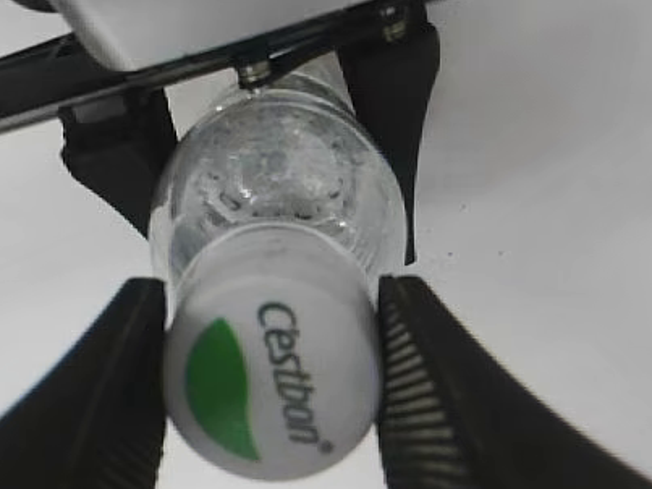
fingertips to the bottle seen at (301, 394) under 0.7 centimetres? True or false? false
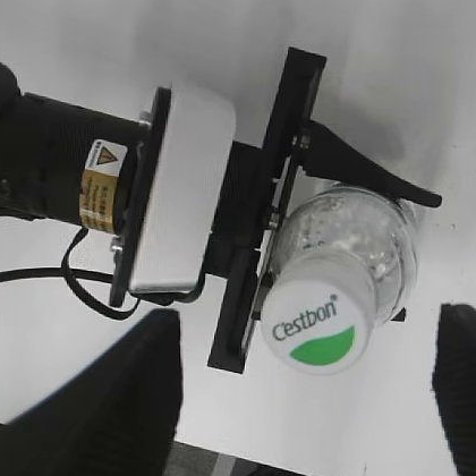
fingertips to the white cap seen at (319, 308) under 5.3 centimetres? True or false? true
